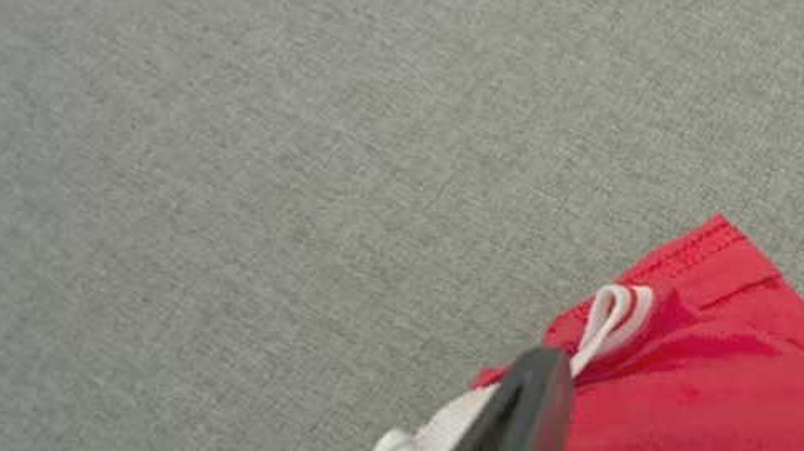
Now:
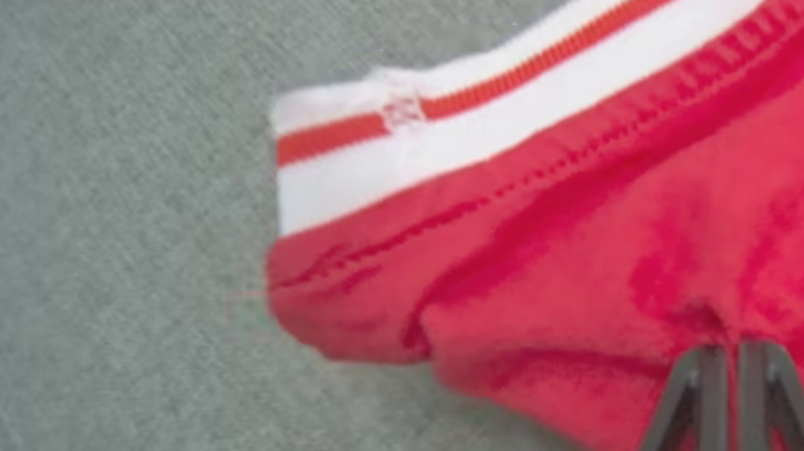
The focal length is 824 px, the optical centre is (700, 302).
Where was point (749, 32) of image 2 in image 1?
out of view
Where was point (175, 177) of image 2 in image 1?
out of view
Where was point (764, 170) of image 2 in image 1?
out of view
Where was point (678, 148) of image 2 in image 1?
out of view
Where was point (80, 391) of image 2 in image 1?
out of view
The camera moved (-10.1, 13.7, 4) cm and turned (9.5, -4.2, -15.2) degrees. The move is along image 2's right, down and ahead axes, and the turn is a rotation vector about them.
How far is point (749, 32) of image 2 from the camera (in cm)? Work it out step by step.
In image 1: out of view, so can't triangulate
Depth ≈ 12.2 cm
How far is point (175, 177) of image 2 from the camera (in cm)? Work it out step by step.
In image 1: out of view, so can't triangulate
Depth ≈ 14.7 cm
